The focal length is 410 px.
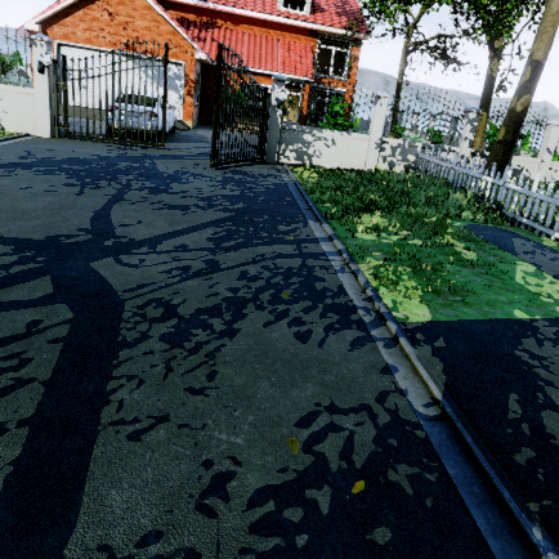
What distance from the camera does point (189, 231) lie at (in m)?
5.88

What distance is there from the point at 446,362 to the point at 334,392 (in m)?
1.11

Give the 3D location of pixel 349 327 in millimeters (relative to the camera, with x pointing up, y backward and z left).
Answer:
(-436, -3899, -674)

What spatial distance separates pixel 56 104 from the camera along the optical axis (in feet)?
38.0

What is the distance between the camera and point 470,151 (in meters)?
13.1

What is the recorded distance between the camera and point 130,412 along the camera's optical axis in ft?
8.93

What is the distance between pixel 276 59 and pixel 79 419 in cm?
2331

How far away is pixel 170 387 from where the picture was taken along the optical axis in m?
2.95

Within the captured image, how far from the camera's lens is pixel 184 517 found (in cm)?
215

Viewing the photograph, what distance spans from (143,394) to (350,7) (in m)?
28.8

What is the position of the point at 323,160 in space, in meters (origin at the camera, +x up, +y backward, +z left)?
(3.90, -12.93, -1.46)

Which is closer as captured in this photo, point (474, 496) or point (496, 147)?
point (474, 496)

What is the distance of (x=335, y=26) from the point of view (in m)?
22.4

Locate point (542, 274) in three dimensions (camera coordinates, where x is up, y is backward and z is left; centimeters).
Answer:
(6, -543, -370)

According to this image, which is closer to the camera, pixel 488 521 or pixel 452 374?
pixel 488 521

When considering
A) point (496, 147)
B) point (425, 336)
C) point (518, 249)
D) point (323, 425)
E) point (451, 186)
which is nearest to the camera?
point (323, 425)

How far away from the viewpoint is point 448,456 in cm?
260

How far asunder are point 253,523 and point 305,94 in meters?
23.5

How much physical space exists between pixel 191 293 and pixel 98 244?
1.63 metres

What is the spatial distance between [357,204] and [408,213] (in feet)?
3.58

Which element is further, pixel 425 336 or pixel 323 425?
pixel 425 336

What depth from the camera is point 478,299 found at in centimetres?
458

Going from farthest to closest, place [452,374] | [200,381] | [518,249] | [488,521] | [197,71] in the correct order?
[197,71], [518,249], [452,374], [200,381], [488,521]
